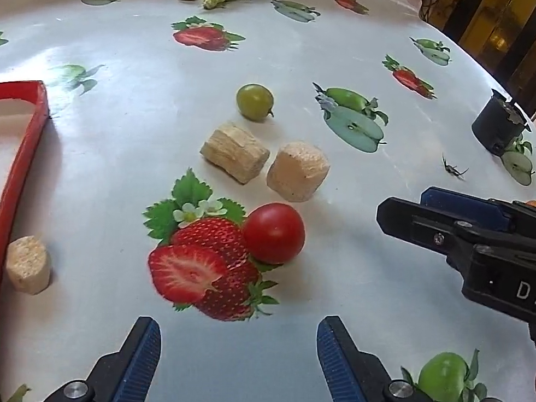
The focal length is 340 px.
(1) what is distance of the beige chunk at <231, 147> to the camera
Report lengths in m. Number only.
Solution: 0.194
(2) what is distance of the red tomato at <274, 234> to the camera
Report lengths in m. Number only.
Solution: 0.166
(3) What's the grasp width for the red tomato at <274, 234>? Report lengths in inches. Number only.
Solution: 1.2
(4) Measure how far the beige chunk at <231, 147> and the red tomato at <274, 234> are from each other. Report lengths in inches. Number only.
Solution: 2.4
